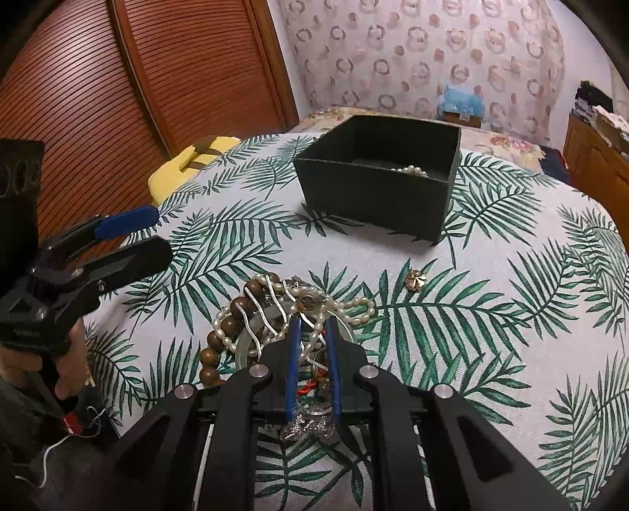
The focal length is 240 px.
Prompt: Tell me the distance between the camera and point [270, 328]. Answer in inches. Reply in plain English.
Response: I'd say 5.5in.

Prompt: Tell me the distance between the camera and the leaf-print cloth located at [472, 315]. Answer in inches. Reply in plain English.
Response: I'd say 5.1in.

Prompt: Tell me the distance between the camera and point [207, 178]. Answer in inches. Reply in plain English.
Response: I'd say 14.1in.

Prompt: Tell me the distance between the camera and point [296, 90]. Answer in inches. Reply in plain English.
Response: I'd say 73.1in.

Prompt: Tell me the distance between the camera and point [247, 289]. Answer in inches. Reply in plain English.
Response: I'd say 6.2in.

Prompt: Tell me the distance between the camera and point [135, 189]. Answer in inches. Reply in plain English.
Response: I'd say 26.9in.

